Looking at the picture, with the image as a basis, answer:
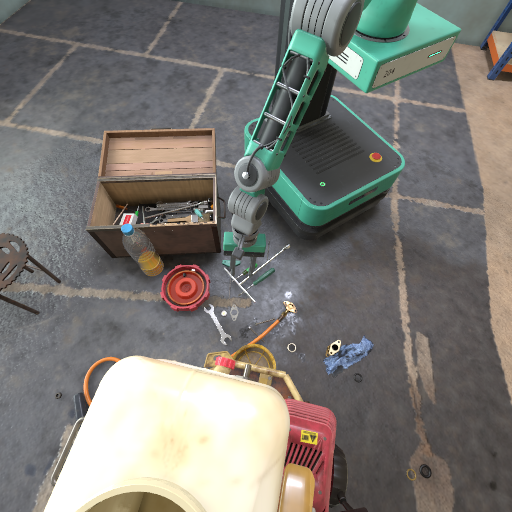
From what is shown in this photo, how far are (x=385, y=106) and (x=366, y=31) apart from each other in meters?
1.100

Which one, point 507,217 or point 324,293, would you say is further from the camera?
point 507,217

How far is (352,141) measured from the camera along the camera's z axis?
1.135 metres

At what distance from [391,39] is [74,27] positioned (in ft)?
7.231

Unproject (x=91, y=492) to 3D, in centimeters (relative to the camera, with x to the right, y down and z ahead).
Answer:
(-14.4, 20.6, 25.1)

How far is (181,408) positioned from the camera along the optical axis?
28.7 centimetres

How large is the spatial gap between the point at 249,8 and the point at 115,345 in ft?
7.788

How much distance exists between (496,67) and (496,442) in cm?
200.9

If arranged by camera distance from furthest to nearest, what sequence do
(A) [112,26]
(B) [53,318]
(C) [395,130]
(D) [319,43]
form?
(A) [112,26] > (C) [395,130] > (B) [53,318] > (D) [319,43]

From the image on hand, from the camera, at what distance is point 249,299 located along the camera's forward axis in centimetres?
109.2

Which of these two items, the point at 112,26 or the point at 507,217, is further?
the point at 112,26

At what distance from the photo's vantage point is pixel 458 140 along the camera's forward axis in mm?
1523

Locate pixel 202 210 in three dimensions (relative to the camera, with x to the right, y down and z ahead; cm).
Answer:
(-21.2, -18.0, 114.1)

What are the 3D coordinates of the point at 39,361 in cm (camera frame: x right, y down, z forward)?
(-73.2, 35.7, 97.2)

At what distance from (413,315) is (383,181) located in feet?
1.686

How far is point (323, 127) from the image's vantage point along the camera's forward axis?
1167 mm

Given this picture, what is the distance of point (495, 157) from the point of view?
1474 mm

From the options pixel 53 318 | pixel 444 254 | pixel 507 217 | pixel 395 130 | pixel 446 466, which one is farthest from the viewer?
pixel 395 130

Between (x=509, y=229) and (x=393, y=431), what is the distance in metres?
1.028

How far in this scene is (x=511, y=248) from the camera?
122.8 centimetres

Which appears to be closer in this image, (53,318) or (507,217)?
(53,318)

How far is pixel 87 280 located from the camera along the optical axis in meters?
1.108

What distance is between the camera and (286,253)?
1.186 meters
